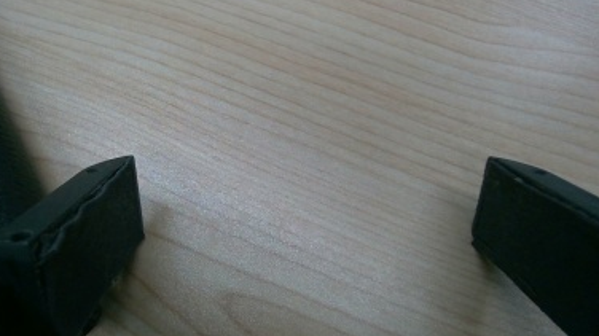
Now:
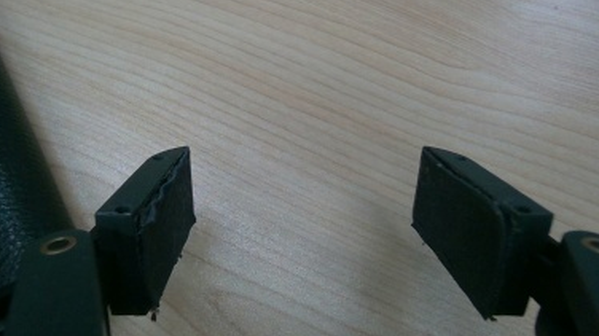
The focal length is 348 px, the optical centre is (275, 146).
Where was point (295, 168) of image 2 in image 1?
[311, 148]
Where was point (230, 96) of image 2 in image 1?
[233, 70]
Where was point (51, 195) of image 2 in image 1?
[35, 191]
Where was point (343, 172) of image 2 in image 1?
[367, 151]
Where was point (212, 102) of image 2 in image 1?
[213, 79]
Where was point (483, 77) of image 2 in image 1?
[524, 33]
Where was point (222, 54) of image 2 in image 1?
[222, 25]
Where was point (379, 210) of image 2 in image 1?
[412, 193]
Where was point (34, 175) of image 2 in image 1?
[14, 171]
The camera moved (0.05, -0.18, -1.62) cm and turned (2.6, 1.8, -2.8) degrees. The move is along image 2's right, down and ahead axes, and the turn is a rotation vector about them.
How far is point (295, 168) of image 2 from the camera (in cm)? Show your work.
Match in image 1: (311, 148)
Lens distortion: small
With the camera's turn undone = (311, 148) rotated by (-2.6, -1.8, 2.8) degrees = (300, 165)
Parallax in x = 300 - 295 = 5 px, too small to triangulate
Depth ~ 12.4 cm
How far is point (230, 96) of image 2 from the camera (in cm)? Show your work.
Match in image 1: (233, 70)
Lens distortion: small
With the camera's turn undone = (233, 70) rotated by (-2.6, -1.8, 2.8) degrees = (226, 84)
Parallax in y = 84 - 96 = -12 px
Pixels from centre = 84 - 146 = -62 px
Depth = (focal length * move down - pixels from centre * move ahead) / parallax = (348 * (-0.18) - (-62) * (-1.62)) / (-12) = (-62.64 - 100.44) / (-12) = -163.08 / (-12) = 13.6 cm
